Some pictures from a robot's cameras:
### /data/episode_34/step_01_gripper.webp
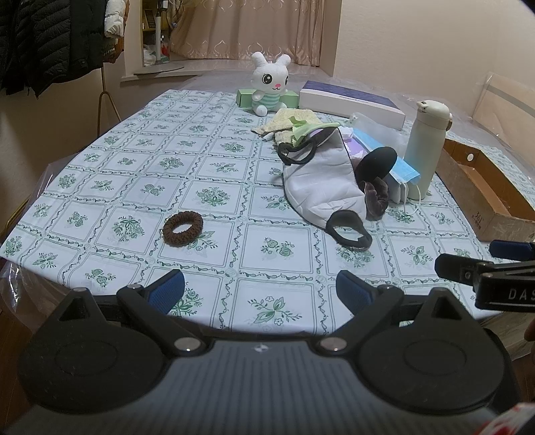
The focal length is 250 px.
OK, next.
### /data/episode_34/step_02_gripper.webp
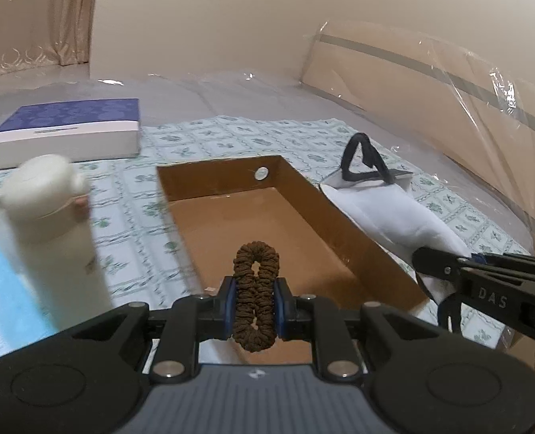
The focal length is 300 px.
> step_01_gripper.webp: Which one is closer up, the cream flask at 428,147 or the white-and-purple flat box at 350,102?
the cream flask
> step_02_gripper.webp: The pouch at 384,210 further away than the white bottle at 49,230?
yes
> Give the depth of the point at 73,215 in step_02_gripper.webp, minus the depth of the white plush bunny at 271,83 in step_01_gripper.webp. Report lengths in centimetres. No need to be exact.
-45cm
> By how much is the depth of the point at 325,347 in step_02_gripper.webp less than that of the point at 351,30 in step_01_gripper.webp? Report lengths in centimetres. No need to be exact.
108cm
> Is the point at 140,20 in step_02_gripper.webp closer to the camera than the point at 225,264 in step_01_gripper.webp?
no
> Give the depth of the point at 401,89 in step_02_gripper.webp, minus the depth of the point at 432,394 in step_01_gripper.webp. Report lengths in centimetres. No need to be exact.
115cm
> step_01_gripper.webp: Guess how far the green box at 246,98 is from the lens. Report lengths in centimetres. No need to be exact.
71cm
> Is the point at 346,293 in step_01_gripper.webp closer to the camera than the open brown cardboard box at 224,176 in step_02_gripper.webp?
yes
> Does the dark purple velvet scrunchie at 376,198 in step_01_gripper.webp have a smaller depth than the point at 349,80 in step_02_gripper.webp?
yes
